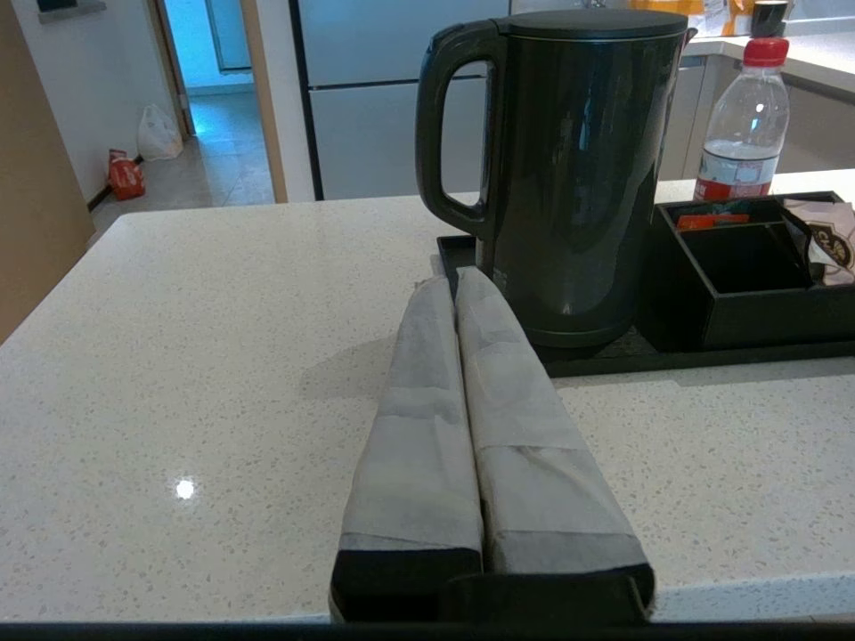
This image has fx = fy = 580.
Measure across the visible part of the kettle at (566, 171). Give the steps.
Real size ≈ 18.6 cm
Endpoints: (416, 143), (655, 188)
Apparent size = √((655 - 416)² + (188 - 143)²) = 243 px
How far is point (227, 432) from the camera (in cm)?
42.7
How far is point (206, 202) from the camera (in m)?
3.27
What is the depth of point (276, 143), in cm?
186.4
